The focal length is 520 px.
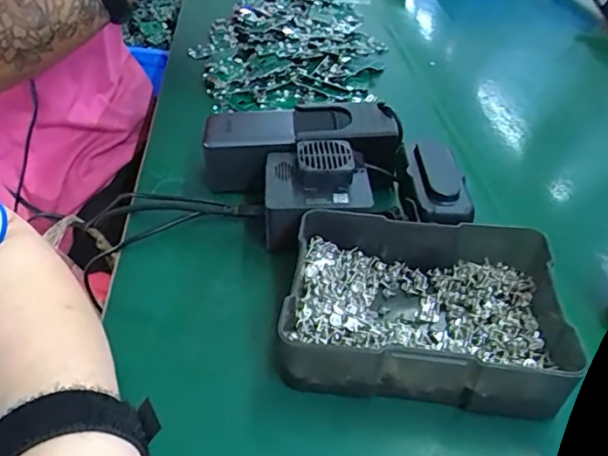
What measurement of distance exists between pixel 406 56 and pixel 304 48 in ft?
0.583

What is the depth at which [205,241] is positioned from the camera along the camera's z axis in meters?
0.402

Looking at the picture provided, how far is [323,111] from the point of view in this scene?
451 mm

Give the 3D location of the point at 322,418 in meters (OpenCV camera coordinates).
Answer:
(0.011, 0.109, 0.298)

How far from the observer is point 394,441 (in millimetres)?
284

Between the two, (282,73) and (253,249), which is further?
(282,73)

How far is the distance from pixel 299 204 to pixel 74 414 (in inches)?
8.58

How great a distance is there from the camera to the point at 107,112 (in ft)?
2.165

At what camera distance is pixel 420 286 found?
36.3cm

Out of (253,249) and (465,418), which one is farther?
(253,249)

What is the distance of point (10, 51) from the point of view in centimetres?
44.3

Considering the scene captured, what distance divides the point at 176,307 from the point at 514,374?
212 millimetres

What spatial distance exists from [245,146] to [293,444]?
0.751 feet

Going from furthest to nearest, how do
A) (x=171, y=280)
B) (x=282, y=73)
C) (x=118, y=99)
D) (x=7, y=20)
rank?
(x=118, y=99) → (x=282, y=73) → (x=7, y=20) → (x=171, y=280)

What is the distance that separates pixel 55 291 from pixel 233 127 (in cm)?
23.0

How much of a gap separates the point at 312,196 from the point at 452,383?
0.161 meters

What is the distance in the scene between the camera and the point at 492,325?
13.05 inches

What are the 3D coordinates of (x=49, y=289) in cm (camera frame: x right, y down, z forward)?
(-12.0, 2.9, 24.5)

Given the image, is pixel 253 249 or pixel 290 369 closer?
pixel 290 369

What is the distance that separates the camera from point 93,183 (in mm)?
639

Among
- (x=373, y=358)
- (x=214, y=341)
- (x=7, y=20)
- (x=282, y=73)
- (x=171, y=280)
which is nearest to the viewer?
(x=373, y=358)

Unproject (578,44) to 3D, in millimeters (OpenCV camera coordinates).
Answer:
(528, -352, 1003)

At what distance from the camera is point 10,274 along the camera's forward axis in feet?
0.802
